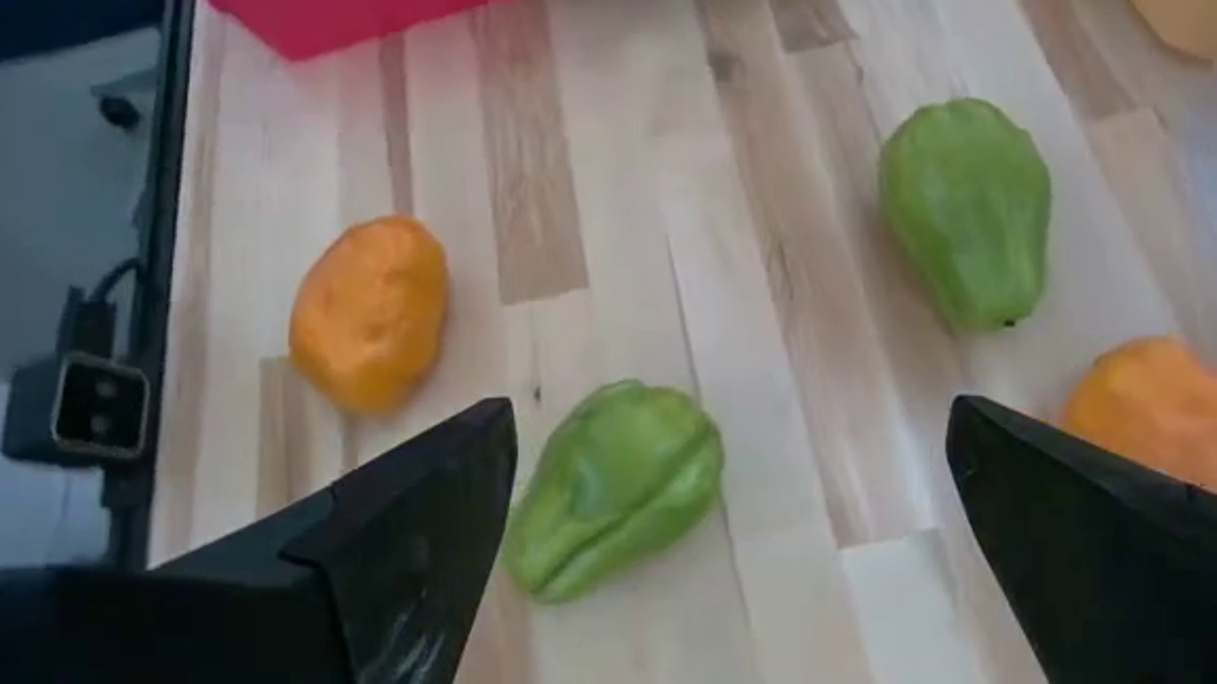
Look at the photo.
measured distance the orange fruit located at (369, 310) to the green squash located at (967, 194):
26.0 cm
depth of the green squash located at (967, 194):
28.8 cm
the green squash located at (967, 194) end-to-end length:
9.7 cm
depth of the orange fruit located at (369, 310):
29.7 cm
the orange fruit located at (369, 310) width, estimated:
8.3 cm
